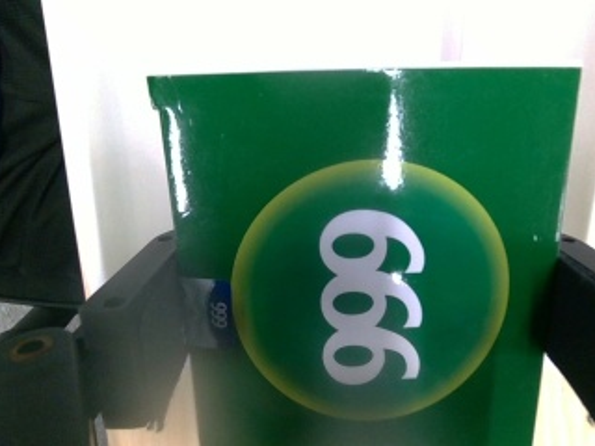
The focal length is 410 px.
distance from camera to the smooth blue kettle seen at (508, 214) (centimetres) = Not in view.
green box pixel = (367, 259)
